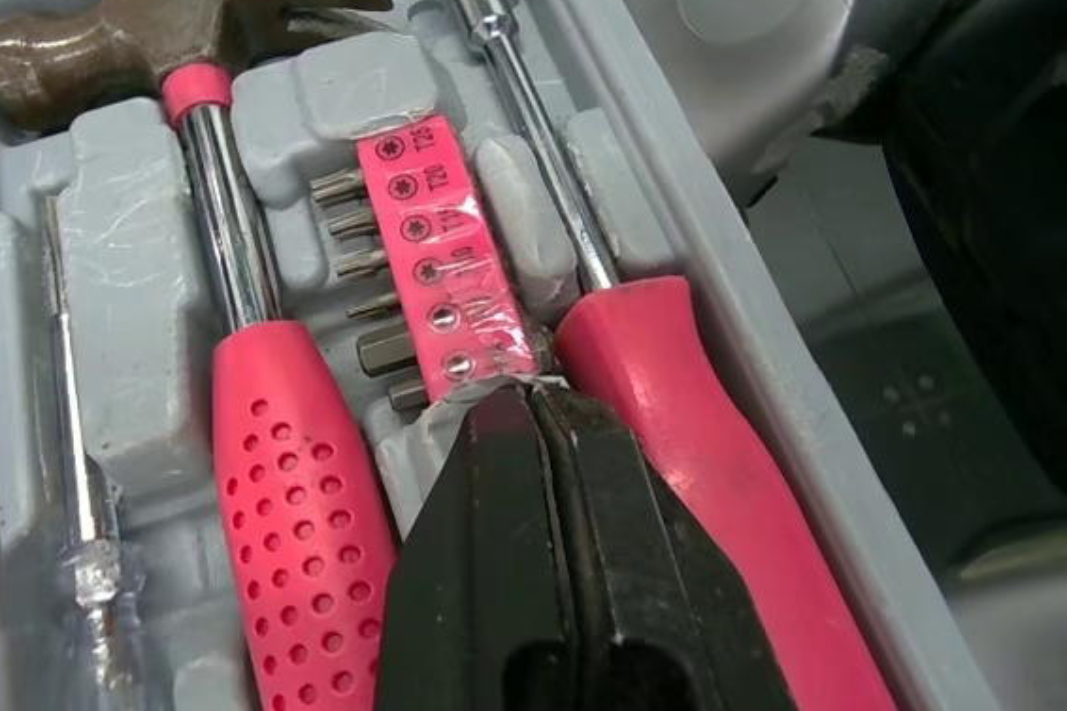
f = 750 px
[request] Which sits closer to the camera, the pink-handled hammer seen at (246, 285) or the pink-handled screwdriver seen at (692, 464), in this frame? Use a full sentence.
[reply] When the pink-handled hammer seen at (246, 285) and the pink-handled screwdriver seen at (692, 464) are compared by distance to the camera, the closer is the pink-handled screwdriver.
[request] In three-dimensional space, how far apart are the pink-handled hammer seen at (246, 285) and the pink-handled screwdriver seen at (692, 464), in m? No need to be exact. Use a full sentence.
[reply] The pink-handled hammer seen at (246, 285) and the pink-handled screwdriver seen at (692, 464) sit about 0.07 m from each other.
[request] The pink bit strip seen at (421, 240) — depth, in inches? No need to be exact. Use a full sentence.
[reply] The depth of the pink bit strip seen at (421, 240) is 4 in.
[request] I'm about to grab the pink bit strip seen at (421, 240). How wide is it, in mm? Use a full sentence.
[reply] The pink bit strip seen at (421, 240) measures 15 mm across.
